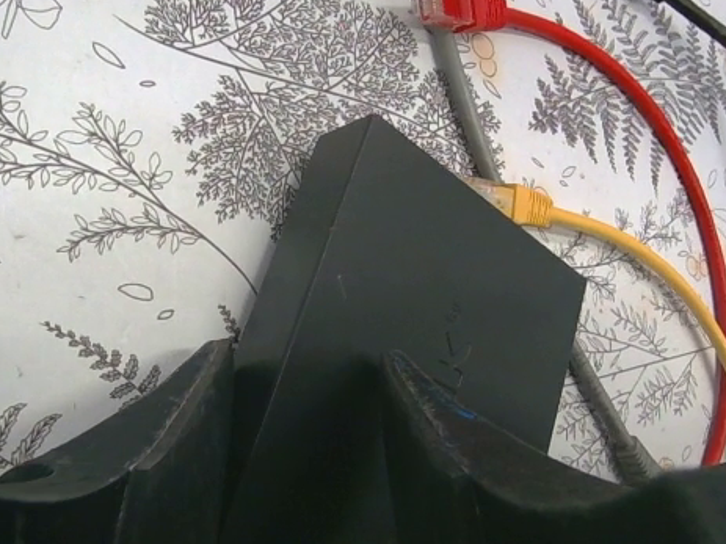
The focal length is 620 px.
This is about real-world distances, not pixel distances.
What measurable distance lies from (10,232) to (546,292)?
14.9 cm

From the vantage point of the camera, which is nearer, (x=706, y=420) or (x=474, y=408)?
(x=474, y=408)

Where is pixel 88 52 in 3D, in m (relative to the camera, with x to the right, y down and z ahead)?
(-0.067, -0.054, 0.147)

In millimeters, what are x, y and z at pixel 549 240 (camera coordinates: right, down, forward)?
(70, -12, 239)

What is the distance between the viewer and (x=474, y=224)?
0.575ft

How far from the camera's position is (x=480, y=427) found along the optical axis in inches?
3.85

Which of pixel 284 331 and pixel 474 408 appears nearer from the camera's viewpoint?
pixel 284 331

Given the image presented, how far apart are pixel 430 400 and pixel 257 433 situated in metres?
0.04

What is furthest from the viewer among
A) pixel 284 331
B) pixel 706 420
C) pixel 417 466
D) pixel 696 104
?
pixel 696 104

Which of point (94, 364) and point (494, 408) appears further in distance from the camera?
point (494, 408)

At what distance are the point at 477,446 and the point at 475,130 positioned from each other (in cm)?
15.1

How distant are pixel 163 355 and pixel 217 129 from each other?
0.06m

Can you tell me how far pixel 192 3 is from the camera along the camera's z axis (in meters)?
0.16

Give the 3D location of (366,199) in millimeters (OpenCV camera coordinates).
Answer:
(1, -18, 152)

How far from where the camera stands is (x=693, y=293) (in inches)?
10.98

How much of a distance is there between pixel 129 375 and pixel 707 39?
32.5 centimetres

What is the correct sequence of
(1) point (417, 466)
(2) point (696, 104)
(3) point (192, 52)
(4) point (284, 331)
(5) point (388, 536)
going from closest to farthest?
(1) point (417, 466) < (5) point (388, 536) < (4) point (284, 331) < (3) point (192, 52) < (2) point (696, 104)

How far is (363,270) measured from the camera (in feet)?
0.49

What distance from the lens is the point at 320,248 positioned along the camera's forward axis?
0.14m

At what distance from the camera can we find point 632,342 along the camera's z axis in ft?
0.86

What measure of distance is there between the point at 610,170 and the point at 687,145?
0.216 feet

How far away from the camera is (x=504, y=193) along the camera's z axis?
209 mm

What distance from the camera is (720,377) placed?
0.30 meters
